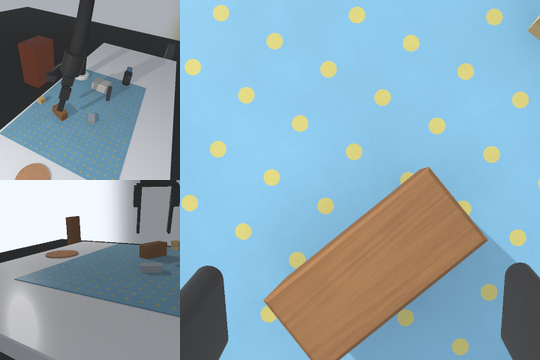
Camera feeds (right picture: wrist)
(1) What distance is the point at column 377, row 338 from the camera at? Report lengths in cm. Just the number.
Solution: 17.7
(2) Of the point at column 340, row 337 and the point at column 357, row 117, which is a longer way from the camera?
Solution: point at column 357, row 117
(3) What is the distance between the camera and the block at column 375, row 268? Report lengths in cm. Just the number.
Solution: 14.1
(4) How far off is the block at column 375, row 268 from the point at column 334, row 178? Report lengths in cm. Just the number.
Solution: 4.9
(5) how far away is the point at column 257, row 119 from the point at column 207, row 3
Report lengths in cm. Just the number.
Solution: 5.1
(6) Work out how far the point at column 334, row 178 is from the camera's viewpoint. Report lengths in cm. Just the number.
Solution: 17.8
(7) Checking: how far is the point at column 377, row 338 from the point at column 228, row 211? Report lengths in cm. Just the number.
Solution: 7.9
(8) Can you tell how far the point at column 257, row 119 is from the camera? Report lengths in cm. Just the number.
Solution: 17.9
